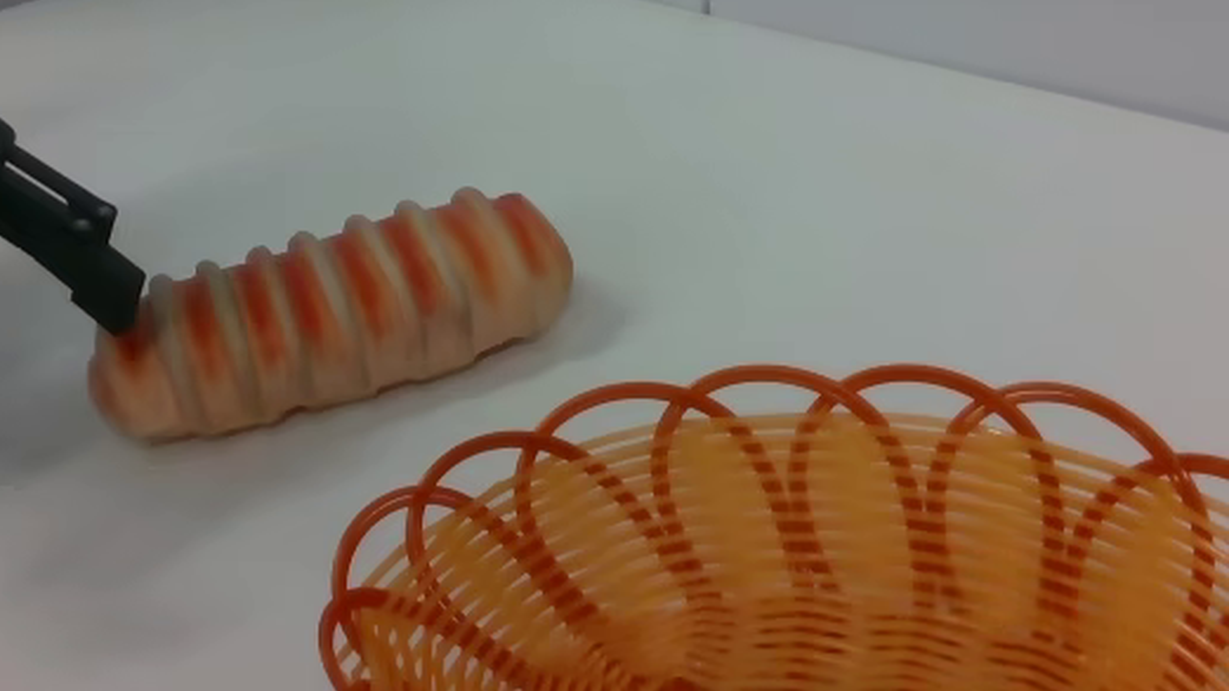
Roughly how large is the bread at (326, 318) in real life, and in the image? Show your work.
Actual span ≈ 14.8 cm
Opposite edges: (91, 389), (568, 246)
Span in pixels = sqrt((568 - 91)^2 + (389 - 246)^2) = 498 px
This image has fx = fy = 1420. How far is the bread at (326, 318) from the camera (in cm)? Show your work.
Depth = focal length * actual span / span in pixels = 1420 * 14.8 / 498 = 42.2 cm
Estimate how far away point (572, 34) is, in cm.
72.3
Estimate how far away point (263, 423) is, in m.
0.426
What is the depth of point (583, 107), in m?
0.631
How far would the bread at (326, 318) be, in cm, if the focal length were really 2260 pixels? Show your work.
Depth = focal length * actual span / span in pixels = 2260 * 14.8 / 498 = 67.2 cm
